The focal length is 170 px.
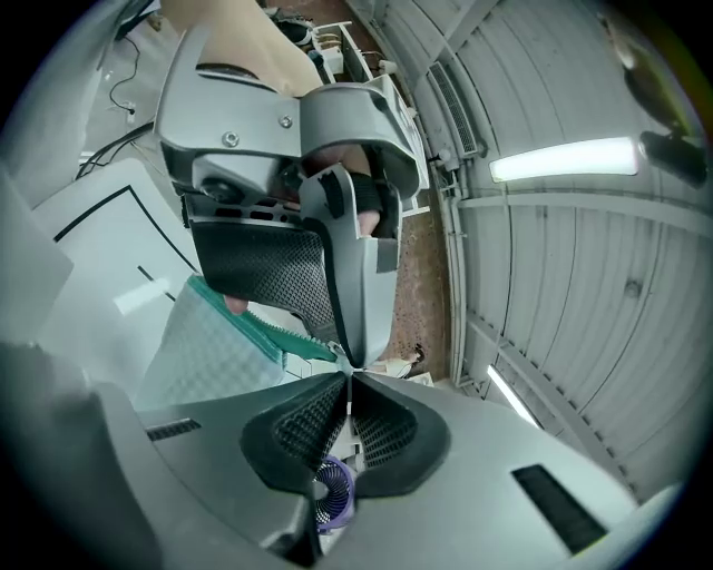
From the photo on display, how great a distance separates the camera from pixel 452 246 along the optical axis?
2135 mm

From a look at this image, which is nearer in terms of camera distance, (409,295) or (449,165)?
(449,165)

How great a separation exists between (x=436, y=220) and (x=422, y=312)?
5.010ft

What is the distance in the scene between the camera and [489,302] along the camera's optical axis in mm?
2149

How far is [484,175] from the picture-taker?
1459 millimetres

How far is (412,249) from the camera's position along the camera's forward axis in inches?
95.10

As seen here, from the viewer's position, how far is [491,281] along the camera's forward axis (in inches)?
78.82

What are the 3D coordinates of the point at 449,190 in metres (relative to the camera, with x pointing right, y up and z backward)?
(1.301, 1.321, -1.871)

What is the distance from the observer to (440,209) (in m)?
2.128

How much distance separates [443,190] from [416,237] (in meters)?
0.756

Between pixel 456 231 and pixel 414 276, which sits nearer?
pixel 456 231

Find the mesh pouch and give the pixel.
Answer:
[212, 345]

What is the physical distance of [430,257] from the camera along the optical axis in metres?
2.453

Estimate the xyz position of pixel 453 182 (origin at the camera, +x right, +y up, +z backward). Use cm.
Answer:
(126.0, 133.3, -168.3)

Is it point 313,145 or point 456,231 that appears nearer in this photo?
point 313,145

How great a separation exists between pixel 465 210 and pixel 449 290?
1306 mm

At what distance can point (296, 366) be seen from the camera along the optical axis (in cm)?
51.6

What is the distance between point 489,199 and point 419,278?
1495mm
